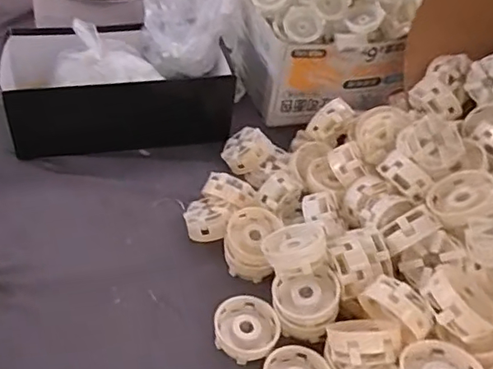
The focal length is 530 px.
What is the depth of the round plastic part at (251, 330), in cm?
56.7
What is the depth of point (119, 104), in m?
0.758
